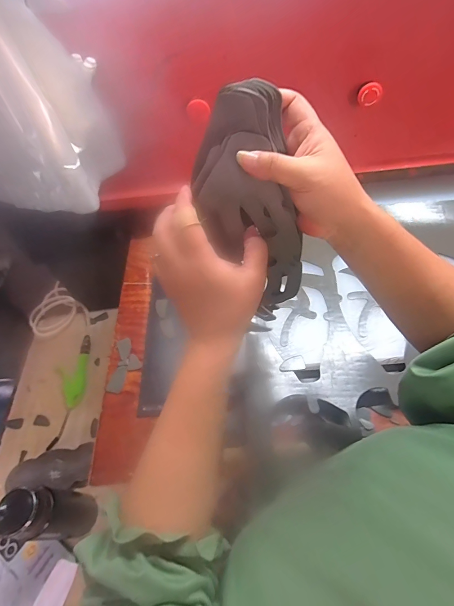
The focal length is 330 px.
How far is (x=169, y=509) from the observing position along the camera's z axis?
0.937ft

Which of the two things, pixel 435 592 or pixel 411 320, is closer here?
pixel 435 592

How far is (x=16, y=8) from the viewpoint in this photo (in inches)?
13.66

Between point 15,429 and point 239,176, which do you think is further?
point 15,429

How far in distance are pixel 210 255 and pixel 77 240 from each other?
707mm

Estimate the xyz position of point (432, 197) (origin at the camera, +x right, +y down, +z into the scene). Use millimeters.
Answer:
(483, -250, 737)

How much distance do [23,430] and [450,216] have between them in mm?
1068

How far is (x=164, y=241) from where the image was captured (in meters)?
0.29

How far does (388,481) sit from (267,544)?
4.39 inches

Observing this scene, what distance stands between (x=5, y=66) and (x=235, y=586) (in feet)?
1.78

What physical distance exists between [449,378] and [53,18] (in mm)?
671

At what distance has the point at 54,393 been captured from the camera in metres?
0.87

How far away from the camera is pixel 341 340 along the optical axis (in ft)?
1.78

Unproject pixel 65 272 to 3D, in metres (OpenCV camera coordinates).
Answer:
(-0.439, -0.089, 0.919)

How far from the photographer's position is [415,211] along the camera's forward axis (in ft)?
2.16

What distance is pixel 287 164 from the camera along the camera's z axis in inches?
9.77

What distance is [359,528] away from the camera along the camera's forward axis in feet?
0.81

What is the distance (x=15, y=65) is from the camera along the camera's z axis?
36.1 centimetres

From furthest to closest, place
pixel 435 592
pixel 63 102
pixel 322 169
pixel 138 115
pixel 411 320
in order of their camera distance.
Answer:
pixel 138 115, pixel 63 102, pixel 411 320, pixel 322 169, pixel 435 592

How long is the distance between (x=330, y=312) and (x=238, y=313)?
33.4 cm

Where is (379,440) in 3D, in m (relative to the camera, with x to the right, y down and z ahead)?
(0.150, 0.133, 0.328)

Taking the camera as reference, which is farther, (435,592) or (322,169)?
(322,169)

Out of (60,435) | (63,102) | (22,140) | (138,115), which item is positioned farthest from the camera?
(60,435)
